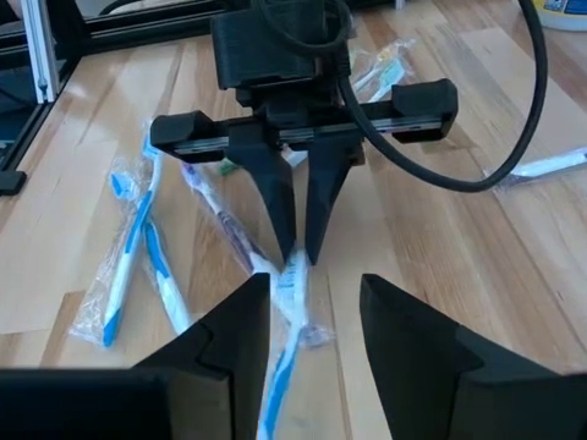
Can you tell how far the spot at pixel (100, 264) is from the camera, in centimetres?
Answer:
27.6
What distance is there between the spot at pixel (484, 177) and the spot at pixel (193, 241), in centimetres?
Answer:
21.2
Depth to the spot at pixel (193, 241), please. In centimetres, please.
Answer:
28.0
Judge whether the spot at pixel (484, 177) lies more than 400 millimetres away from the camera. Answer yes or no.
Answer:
no
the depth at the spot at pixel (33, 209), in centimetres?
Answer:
32.4
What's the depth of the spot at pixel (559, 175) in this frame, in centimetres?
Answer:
28.1
